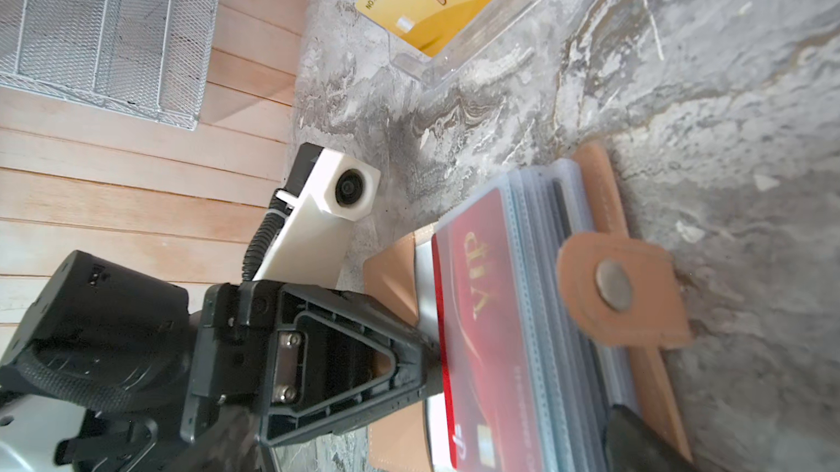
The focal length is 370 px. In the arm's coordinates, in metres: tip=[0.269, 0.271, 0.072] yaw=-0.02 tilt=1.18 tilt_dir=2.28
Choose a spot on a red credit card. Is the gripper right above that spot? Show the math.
Red credit card: at (494, 437)
Spot straight below the gripper: (508, 414)
Offset right in the picture: about -0.008 m
Offset up in the picture: about -0.007 m
Picture right, in the arm's axes = (cos(yaw), sin(yaw)) = (cos(-0.02), sin(-0.02)) = (1.000, -0.020)
Picture up, in the arm's axes = (-sin(yaw), cos(yaw)) = (0.020, 1.000)
Move = offset right * picture right + offset up * picture up = -0.008 * (1.000, -0.020) + (-0.007) * (0.020, 1.000) = (-0.008, -0.007) m
Goal = tip + move = (0.269, 0.271) + (-0.008, -0.007) = (0.261, 0.264) m
Length of the move = sqrt((-0.008)^2 + (-0.007)^2) = 0.011 m
Lined up (within 0.02 m)? 0.011 < 0.02, so yes
